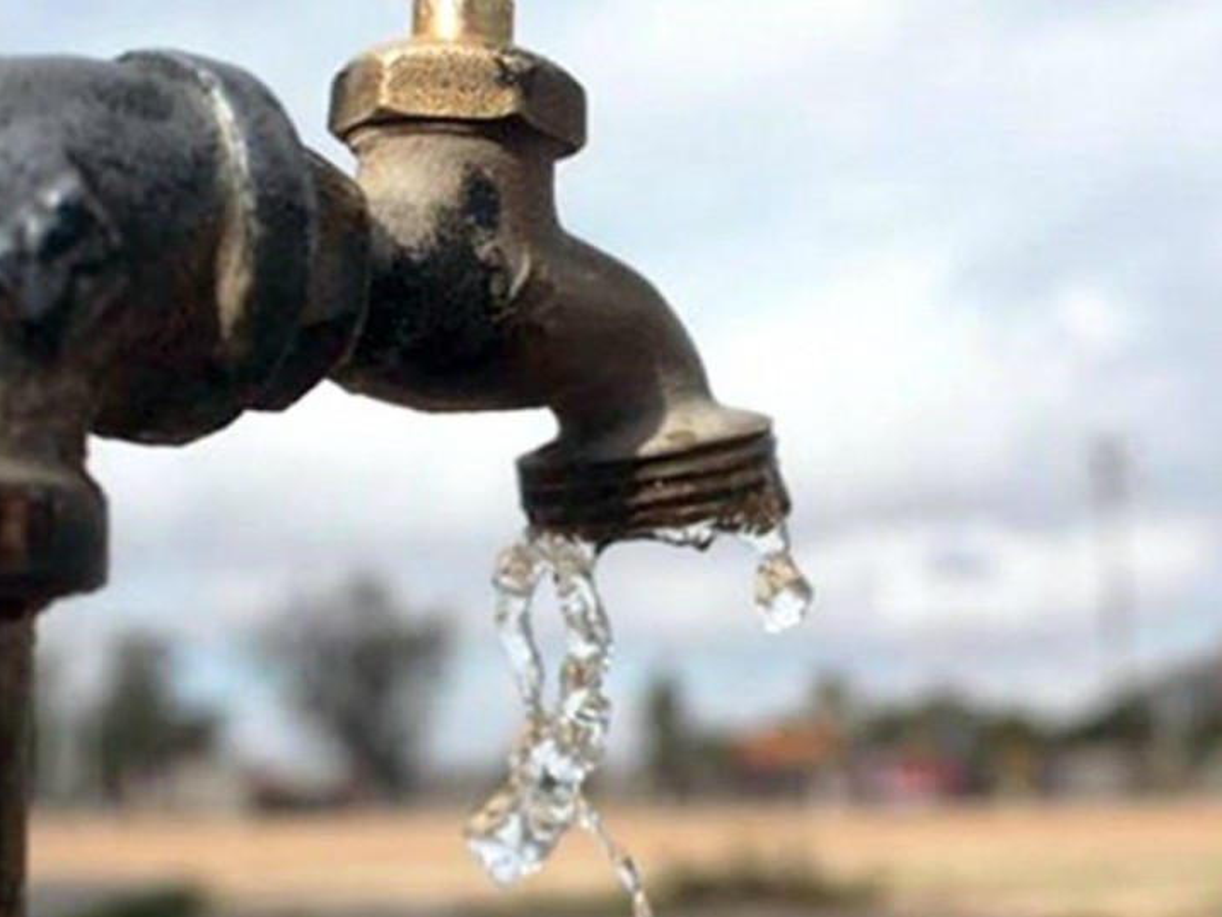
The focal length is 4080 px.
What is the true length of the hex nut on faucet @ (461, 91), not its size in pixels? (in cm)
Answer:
2.5
